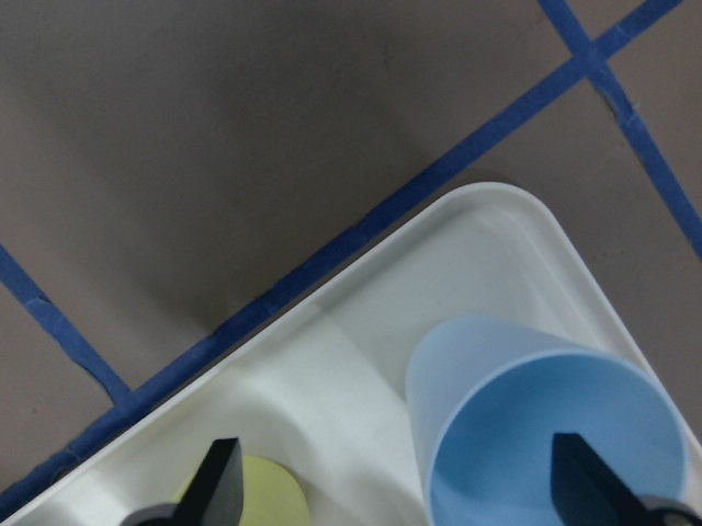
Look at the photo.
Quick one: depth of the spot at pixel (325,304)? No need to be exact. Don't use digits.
two hundred eleven millimetres
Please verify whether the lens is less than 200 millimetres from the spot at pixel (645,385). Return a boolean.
true
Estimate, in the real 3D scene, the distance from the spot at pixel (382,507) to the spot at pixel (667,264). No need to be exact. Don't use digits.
one hundred sixty-eight millimetres
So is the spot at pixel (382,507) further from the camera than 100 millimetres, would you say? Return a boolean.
true
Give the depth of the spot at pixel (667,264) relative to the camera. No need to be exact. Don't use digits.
two hundred twenty-nine millimetres
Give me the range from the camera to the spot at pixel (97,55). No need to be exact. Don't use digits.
one hundred ninety-three millimetres
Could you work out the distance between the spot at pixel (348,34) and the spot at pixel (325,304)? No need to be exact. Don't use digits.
one hundred nine millimetres
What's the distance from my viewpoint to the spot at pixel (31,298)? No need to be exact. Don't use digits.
two hundred two millimetres
